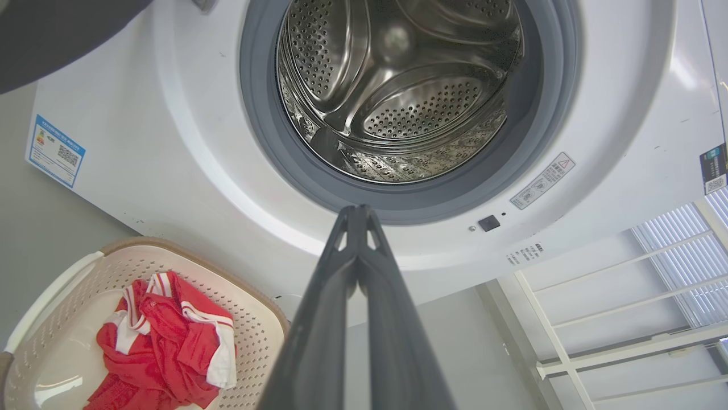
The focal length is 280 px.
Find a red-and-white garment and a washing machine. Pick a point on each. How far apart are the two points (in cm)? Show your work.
Red-and-white garment: at (165, 340), depth ≈ 36.1 cm
Washing machine: at (206, 140), depth ≈ 35.5 cm
Difference across the image ≈ 26.7 cm
Depth difference = 36.1 - 35.5 = 0.6 cm
Distance = √(difference across the image² + depth difference²) = √(26.7² + 0.6²) = 26.7 cm
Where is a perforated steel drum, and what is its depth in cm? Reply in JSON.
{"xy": [395, 67], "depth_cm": 64.7}
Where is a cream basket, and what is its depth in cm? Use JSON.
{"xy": [54, 372], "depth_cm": 33.2}
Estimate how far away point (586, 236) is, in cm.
36.2
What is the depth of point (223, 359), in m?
0.376
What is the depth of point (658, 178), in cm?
30.0
